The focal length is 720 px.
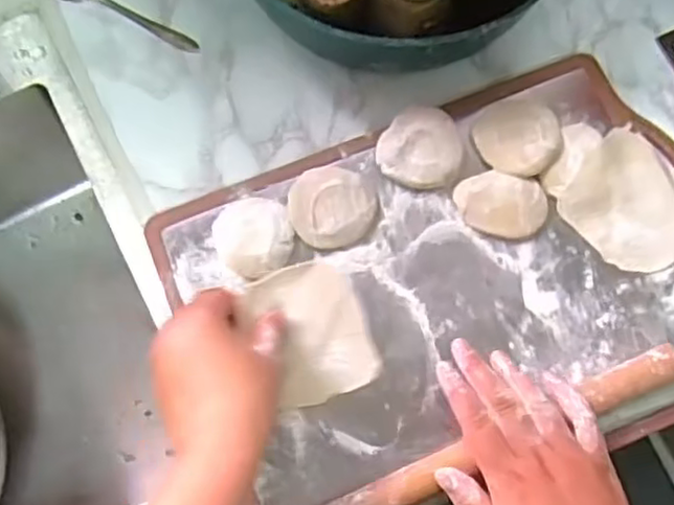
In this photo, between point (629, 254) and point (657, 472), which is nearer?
point (629, 254)

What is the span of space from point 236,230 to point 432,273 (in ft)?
0.49

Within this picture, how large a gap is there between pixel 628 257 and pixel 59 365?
56.8 centimetres

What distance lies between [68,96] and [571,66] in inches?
15.99

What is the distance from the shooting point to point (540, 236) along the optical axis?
21.37 inches

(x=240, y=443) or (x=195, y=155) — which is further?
(x=195, y=155)

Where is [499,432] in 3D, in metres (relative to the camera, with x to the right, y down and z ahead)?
(0.107, 0.118, 0.470)

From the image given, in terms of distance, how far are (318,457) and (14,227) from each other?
43.6 cm

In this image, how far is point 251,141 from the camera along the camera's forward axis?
1.894 feet

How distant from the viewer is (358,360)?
521 mm

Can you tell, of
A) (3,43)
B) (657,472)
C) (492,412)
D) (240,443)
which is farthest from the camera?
(657,472)

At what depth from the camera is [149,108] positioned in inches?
22.84

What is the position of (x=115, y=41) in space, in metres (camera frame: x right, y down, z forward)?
(-0.181, -0.173, 0.591)

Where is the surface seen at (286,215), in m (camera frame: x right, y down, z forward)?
(-0.038, -0.027, 0.537)

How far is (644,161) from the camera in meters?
0.56

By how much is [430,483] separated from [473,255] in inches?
6.66

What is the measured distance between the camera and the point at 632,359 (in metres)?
0.51

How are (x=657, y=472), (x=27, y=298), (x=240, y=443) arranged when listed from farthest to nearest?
(x=657, y=472) > (x=27, y=298) > (x=240, y=443)

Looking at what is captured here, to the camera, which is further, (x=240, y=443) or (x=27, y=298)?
(x=27, y=298)

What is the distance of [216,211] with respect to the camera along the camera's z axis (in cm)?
54.6

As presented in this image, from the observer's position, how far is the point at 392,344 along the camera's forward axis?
1.716ft

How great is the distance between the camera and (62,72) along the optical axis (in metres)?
0.58

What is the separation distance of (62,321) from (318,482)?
0.39 m
